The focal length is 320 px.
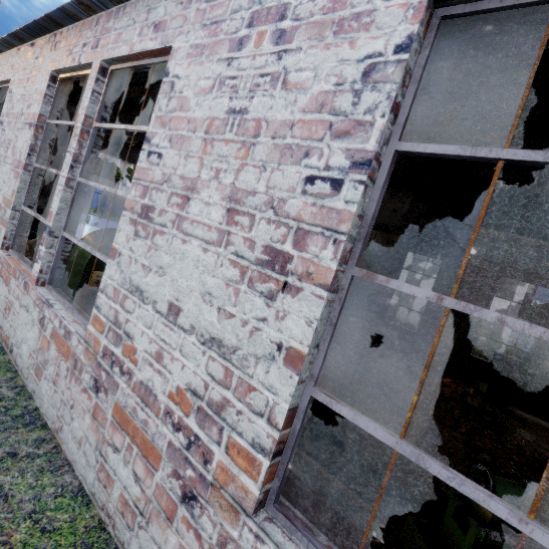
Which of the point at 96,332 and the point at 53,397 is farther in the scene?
the point at 53,397

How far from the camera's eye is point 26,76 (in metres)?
6.35

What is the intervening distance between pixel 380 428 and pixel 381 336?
12051mm

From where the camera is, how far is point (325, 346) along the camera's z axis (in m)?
1.94

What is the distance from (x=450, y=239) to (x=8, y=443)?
8.31 metres

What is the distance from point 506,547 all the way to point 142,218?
382cm

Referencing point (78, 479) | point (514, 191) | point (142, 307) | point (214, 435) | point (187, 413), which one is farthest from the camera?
point (514, 191)

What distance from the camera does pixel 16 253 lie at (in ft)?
18.7

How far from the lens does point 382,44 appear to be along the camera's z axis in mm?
1819

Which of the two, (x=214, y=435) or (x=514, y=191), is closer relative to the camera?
(x=214, y=435)

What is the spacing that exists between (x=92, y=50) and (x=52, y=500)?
17.5ft

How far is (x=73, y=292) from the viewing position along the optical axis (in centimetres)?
522

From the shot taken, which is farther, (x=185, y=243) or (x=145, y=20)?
(x=145, y=20)

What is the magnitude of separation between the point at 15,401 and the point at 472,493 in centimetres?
467

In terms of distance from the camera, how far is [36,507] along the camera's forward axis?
2824 mm

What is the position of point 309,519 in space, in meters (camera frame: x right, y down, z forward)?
(0.38, 2.54, 3.40)

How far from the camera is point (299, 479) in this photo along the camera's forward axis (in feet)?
13.0

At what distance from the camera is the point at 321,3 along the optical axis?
7.01ft

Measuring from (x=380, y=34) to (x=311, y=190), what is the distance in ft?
3.24

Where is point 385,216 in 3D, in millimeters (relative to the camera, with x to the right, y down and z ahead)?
(1650, -861, 4631)

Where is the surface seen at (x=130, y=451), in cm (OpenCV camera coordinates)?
(-118, 146, 277)

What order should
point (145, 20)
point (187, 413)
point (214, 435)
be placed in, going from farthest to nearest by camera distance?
1. point (145, 20)
2. point (187, 413)
3. point (214, 435)

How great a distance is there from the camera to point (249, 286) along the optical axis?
221cm
